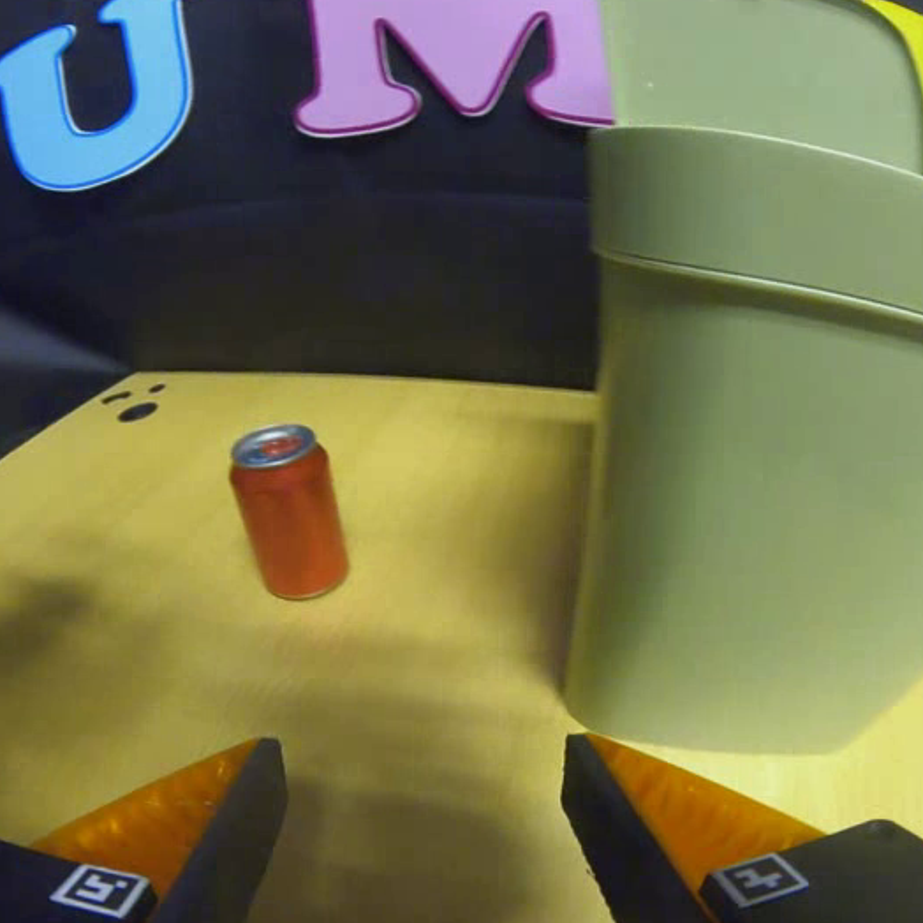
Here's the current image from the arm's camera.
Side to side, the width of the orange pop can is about 56 millimeters.
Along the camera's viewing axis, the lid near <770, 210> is 91 millimeters out.
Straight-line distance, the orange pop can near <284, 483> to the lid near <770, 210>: 276 millimeters.
